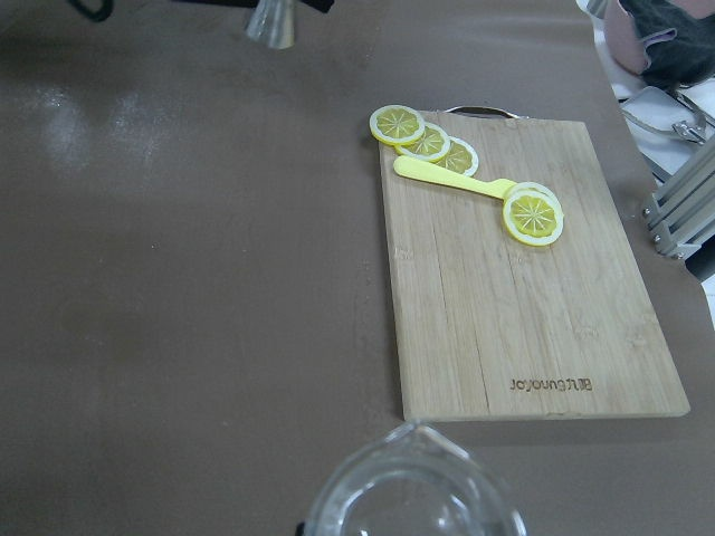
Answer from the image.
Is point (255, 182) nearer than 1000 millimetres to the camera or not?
yes
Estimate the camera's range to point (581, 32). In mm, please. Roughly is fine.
701
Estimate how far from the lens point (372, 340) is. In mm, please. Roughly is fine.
432
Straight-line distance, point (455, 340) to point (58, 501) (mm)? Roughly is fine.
305
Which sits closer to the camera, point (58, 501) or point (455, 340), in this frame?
point (58, 501)
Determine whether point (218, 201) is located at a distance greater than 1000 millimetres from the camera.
no
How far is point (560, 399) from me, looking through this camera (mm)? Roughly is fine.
411
